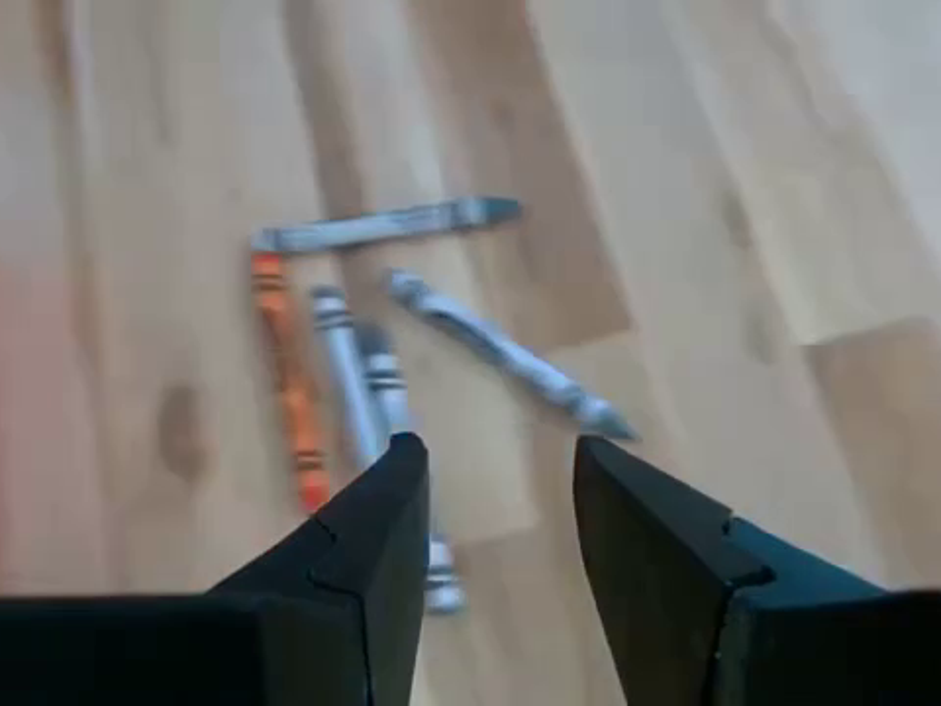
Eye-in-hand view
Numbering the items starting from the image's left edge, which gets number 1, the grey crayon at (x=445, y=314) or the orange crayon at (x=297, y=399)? the orange crayon
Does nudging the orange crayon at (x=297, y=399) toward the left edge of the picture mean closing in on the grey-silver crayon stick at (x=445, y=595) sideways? no
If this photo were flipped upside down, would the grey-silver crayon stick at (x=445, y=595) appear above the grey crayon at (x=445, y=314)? yes
